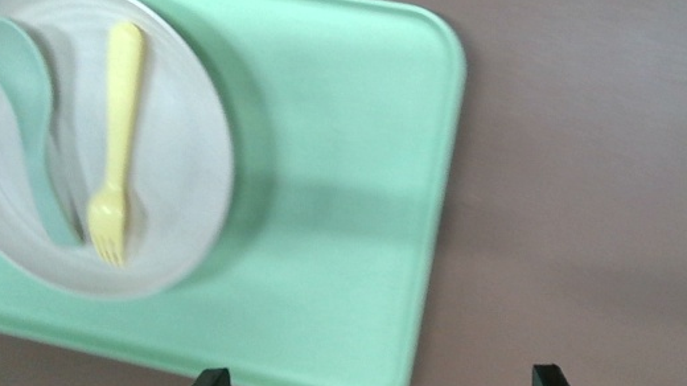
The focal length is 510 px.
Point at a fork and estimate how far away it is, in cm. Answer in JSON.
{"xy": [110, 201], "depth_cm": 32.8}
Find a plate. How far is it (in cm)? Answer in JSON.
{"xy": [182, 160], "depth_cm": 32.5}
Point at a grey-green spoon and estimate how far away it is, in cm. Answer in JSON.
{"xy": [19, 65], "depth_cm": 30.7}
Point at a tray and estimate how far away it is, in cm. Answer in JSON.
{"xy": [341, 87], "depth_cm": 30.3}
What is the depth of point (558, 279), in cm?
31.8
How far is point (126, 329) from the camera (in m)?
0.365
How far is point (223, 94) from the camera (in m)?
0.314
